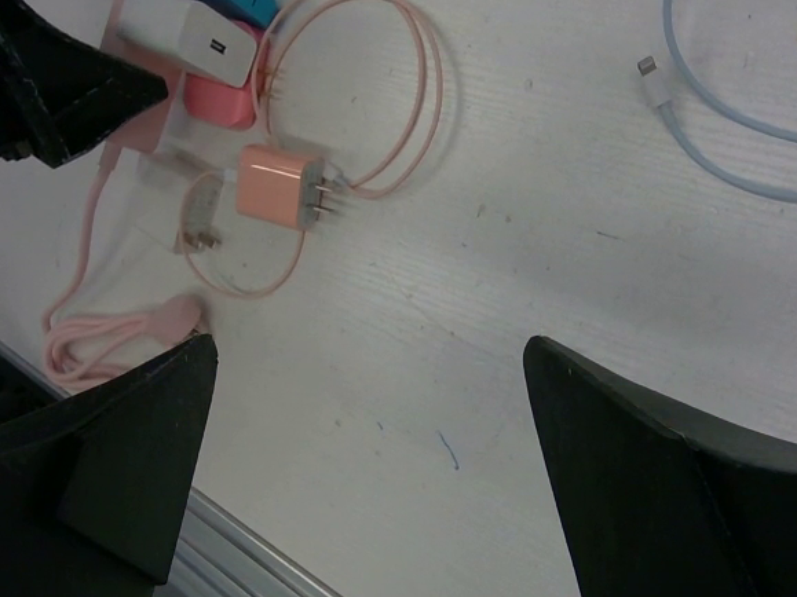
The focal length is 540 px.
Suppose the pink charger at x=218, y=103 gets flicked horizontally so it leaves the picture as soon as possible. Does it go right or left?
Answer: left
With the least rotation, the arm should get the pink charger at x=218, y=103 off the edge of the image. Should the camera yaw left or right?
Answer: right
